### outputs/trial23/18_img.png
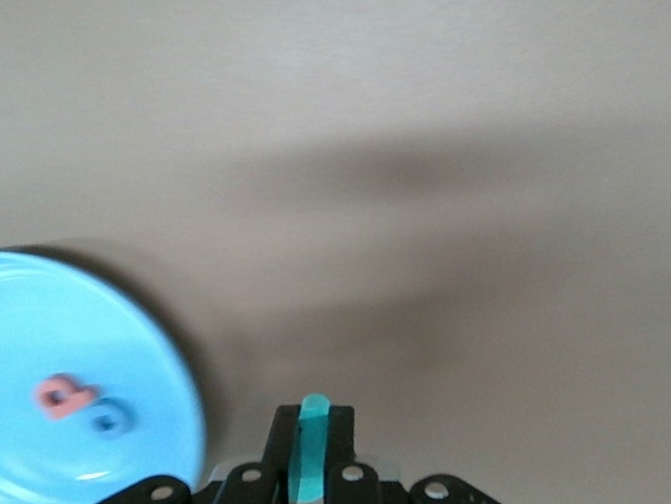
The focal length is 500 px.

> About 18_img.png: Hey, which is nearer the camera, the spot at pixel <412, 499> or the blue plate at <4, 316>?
Between the spot at pixel <412, 499> and the blue plate at <4, 316>, the one closer to the camera is the spot at pixel <412, 499>.
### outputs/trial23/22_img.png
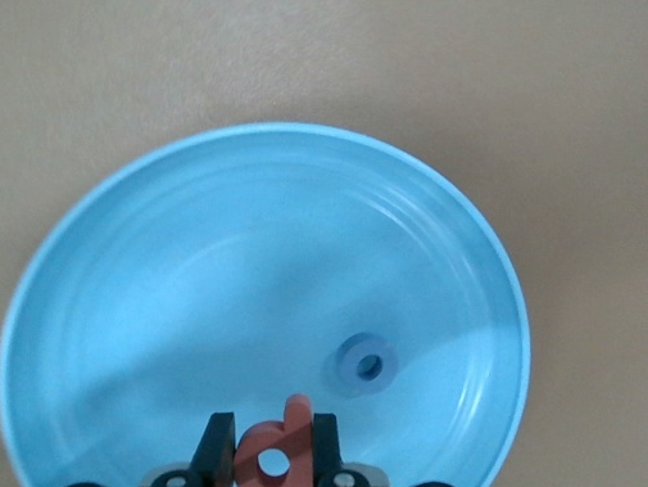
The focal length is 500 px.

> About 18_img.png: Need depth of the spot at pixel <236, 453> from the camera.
The spot at pixel <236, 453> sits 12.2 inches from the camera.
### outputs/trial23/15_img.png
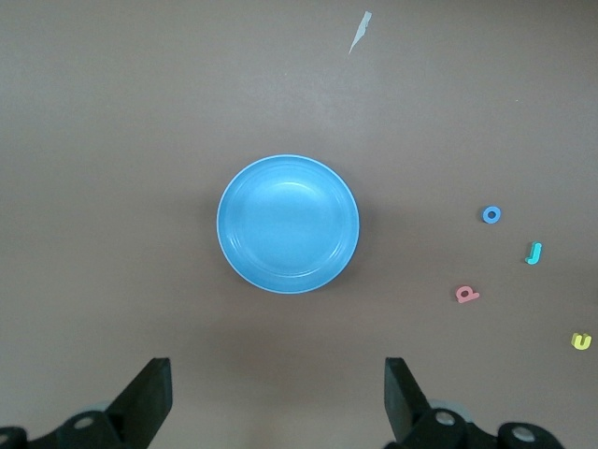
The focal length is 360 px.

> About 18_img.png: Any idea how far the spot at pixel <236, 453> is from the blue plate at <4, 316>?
The Euclidean distance from the spot at pixel <236, 453> to the blue plate at <4, 316> measures 6.2 inches.
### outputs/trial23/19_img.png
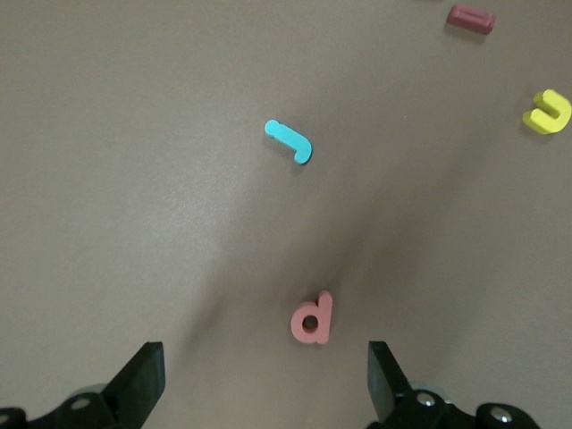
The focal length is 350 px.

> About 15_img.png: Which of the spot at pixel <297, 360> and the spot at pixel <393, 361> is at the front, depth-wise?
Between the spot at pixel <393, 361> and the spot at pixel <297, 360>, the nearer to the camera turns out to be the spot at pixel <393, 361>.
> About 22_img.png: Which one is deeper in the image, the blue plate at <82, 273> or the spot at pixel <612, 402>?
From the camera's viewpoint, the farther of the spot at pixel <612, 402> and the blue plate at <82, 273> is the spot at pixel <612, 402>.
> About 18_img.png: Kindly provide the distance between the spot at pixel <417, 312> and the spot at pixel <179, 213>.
The spot at pixel <417, 312> and the spot at pixel <179, 213> are 5.4 inches apart.
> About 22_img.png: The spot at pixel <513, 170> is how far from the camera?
The camera is separated from the spot at pixel <513, 170> by 8.4 inches.
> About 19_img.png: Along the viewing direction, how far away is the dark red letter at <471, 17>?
From the look of it, the dark red letter at <471, 17> is 8.6 inches from the camera.
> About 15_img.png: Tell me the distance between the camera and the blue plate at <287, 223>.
The camera is separated from the blue plate at <287, 223> by 20.5 inches.
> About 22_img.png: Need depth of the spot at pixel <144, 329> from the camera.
The camera sees the spot at pixel <144, 329> at a depth of 7.5 inches.
